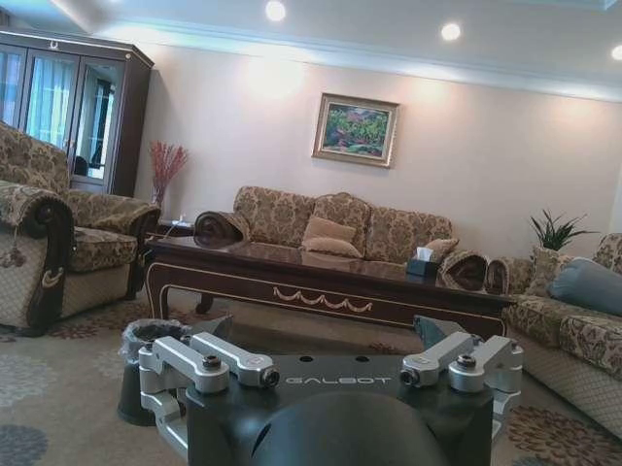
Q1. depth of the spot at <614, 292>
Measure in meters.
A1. Roughly 2.042 meters.

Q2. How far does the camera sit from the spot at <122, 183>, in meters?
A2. 3.819 meters.

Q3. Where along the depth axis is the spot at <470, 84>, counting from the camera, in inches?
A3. It's roughly 149.6 inches from the lens.

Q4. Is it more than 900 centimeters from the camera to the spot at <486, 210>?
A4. No

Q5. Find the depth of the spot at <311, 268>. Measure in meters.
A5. About 1.739 meters from the camera.

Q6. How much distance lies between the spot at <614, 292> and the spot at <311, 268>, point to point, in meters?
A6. Best guess: 1.685 meters.

